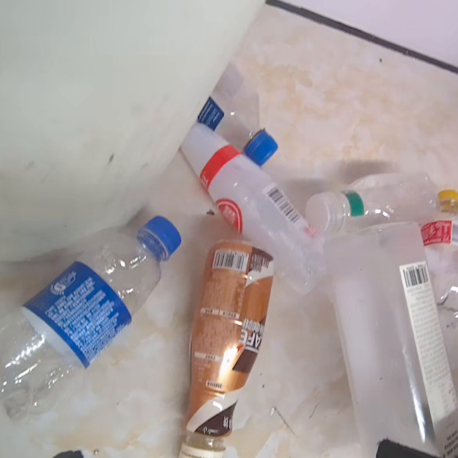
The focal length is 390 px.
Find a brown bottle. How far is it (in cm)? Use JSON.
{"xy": [233, 337], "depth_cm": 29.0}
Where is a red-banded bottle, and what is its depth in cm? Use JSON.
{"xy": [246, 195], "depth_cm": 34.2}
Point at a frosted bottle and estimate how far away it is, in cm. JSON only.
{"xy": [388, 331], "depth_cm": 24.5}
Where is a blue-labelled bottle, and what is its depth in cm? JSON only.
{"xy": [77, 314], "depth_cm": 24.0}
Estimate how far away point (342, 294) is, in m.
0.270
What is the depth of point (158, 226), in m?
0.300
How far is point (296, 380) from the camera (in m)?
0.361
